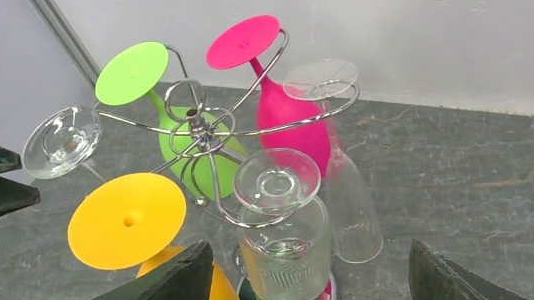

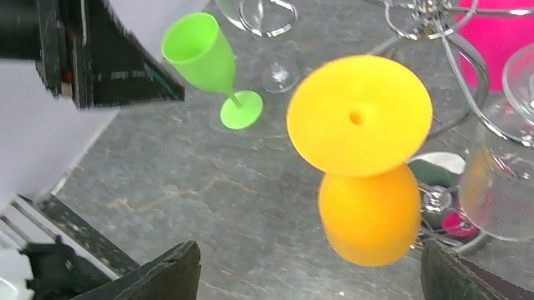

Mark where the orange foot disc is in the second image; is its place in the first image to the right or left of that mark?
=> Left.
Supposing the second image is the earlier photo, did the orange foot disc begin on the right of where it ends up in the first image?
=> Yes.
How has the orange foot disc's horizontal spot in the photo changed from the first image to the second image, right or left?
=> Right.
